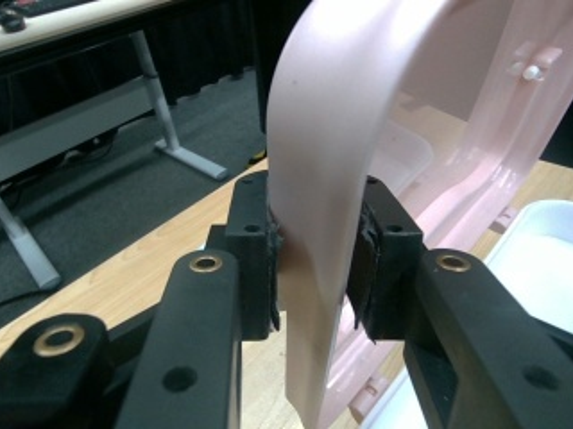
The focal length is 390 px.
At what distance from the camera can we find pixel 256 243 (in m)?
0.081

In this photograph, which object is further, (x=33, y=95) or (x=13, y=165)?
(x=33, y=95)

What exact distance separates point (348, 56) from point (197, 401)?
5.6cm

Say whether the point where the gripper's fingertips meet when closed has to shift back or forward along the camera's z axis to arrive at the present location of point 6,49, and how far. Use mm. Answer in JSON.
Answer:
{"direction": "forward", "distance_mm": 820}

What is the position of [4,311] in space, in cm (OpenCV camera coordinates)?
(-93.1, 32.2, 125.4)

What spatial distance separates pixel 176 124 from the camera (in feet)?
7.079

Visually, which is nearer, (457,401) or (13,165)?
(457,401)

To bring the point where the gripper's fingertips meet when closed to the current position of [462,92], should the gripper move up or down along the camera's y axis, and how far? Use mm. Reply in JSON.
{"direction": "up", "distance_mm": 54}

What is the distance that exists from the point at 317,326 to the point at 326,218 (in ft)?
0.101

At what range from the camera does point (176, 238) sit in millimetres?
453

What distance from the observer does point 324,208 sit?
74mm

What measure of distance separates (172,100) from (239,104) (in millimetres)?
388

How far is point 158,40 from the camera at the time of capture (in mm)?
2047

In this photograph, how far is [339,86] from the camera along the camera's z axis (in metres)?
0.066

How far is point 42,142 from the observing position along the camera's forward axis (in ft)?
4.781

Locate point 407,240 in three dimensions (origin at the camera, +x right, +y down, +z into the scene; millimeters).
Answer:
(25, 5, 81)

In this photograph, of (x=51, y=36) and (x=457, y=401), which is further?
(x=51, y=36)

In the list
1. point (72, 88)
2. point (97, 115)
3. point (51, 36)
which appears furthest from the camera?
point (72, 88)

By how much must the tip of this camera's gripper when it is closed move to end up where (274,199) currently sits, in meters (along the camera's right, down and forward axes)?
(-0.005, 0.001, -0.021)

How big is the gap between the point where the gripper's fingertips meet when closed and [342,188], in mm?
39

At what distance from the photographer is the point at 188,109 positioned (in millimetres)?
2294

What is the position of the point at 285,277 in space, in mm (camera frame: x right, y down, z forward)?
(0, 15, 95)

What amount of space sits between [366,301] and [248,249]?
0.099 ft

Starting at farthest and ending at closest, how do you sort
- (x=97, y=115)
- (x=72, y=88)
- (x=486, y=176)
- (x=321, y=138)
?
(x=72, y=88) → (x=97, y=115) → (x=486, y=176) → (x=321, y=138)

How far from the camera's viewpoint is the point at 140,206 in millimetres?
1628

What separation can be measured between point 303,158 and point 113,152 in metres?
2.149

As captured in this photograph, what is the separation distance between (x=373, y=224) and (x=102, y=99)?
173.8cm
